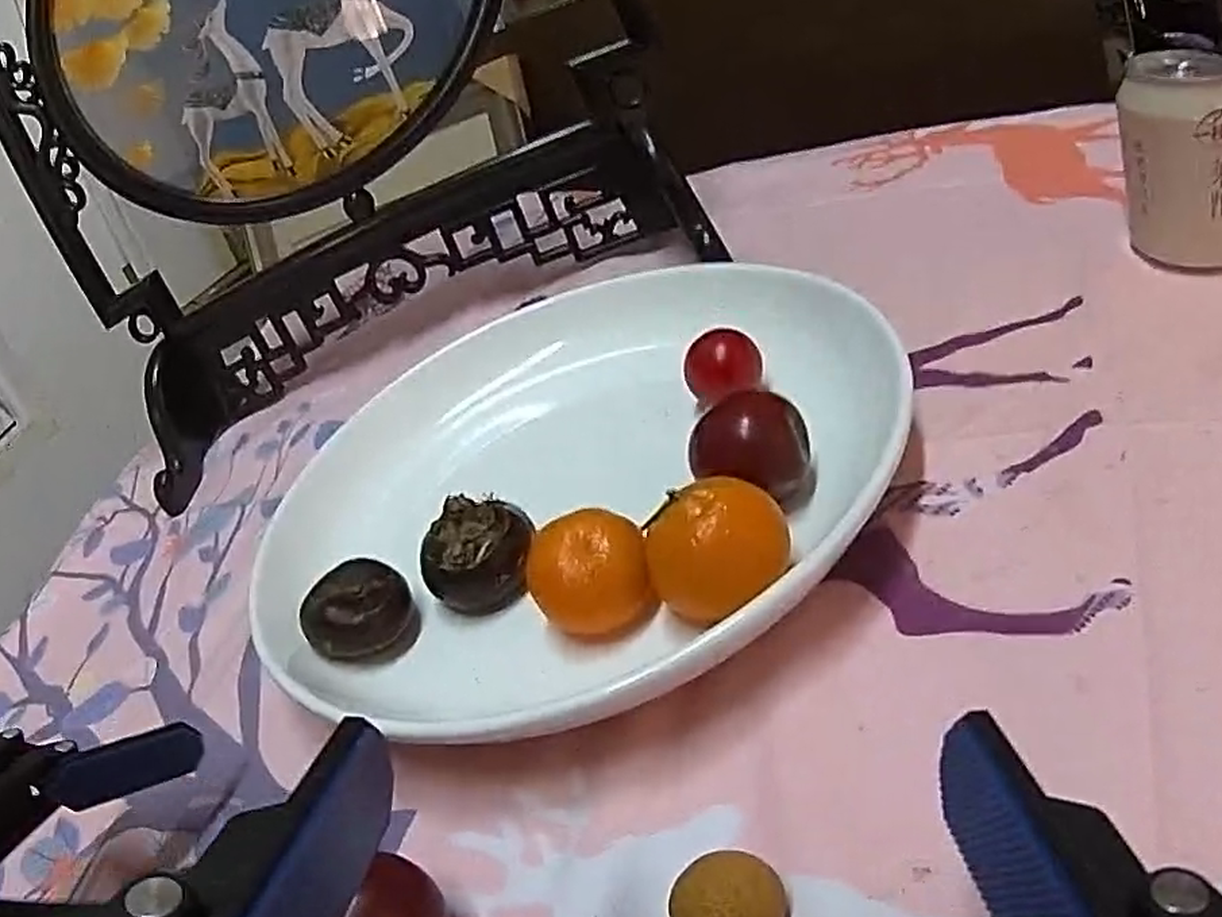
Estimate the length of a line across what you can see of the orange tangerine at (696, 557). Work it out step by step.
True size ≈ 4.1 cm
Edges: (654, 589), (775, 501)
Size in pixels = √((775 − 654)² + (589 − 501)²) = 150 px
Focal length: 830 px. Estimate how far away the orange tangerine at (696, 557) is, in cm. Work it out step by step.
Depth = focal length × true size ÷ size in pixels = 830 × 4.1 ÷ 150 = 22.7 cm
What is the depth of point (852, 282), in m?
0.383
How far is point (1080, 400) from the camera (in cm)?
26.3
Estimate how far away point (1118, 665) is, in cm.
18.5
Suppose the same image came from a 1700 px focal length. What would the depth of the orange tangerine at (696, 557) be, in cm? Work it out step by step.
Depth = focal length × true size ÷ size in pixels = 1700 × 4.1 ÷ 150 = 46.5 cm
